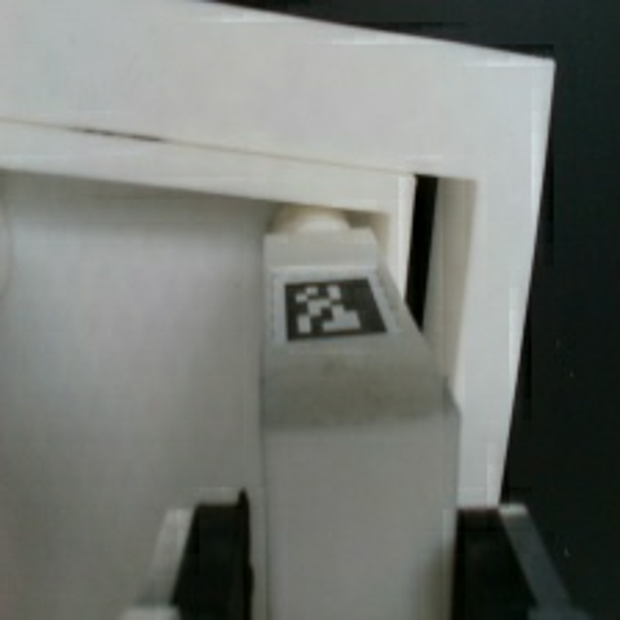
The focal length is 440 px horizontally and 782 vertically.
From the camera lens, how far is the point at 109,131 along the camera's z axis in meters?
0.115

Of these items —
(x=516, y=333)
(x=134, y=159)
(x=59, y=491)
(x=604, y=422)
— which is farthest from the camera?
(x=604, y=422)

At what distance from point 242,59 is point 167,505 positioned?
0.102 meters

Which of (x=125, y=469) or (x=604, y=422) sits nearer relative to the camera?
(x=125, y=469)

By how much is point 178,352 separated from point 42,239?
0.156ft

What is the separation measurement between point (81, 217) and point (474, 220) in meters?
0.125

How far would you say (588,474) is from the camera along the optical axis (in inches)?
7.48

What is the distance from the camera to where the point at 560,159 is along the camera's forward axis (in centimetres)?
16.1

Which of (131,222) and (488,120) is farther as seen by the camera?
(131,222)

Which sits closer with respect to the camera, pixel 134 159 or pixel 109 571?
pixel 134 159

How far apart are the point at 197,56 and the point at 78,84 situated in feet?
0.100

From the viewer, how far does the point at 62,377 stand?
6.02 inches

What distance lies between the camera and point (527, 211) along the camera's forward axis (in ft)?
0.431

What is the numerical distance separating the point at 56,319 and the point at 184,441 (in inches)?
1.92

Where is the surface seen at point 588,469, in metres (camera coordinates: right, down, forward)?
(0.118, 0.040, 0.189)

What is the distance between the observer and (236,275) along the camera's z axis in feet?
0.501

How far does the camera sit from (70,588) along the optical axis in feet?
0.553

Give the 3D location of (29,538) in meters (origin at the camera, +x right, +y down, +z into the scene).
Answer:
(-0.106, 0.049, 0.163)

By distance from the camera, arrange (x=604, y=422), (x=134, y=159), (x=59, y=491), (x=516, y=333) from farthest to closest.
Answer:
(x=604, y=422) > (x=59, y=491) > (x=516, y=333) > (x=134, y=159)

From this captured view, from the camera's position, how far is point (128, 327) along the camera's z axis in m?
0.152

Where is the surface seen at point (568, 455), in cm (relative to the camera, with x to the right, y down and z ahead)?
(10.8, 3.6, 18.7)

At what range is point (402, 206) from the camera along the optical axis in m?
0.127

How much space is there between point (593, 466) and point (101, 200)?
20.4cm
